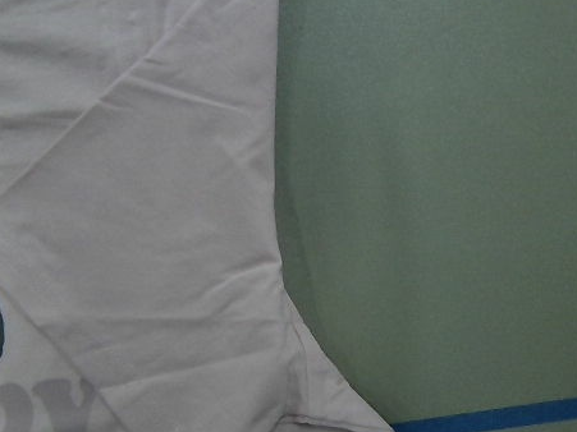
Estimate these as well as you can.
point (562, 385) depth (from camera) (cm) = 27.3
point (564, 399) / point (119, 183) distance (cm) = 23.6
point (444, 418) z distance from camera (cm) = 27.6
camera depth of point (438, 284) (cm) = 28.0
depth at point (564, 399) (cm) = 27.3
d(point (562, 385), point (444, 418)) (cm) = 5.7
